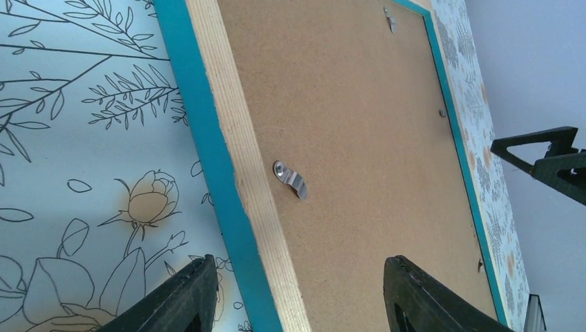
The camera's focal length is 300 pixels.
the spot at pixel (410, 238) depth	222 millimeters
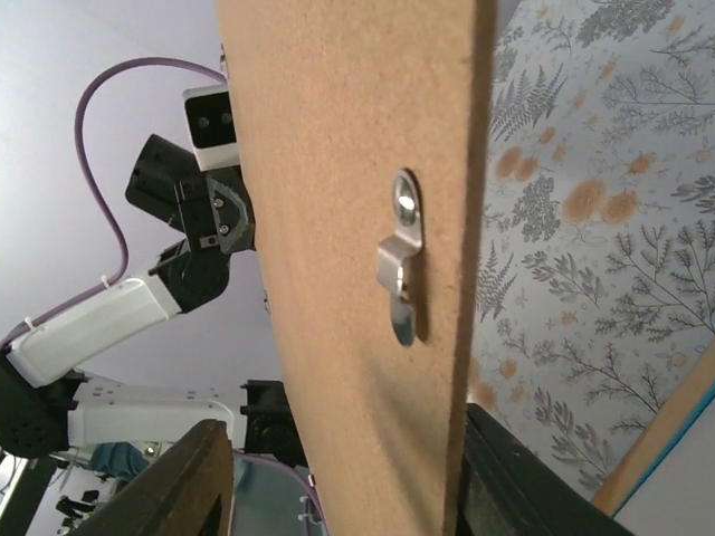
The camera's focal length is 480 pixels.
the spot at pixel (73, 402) depth	488 millimeters
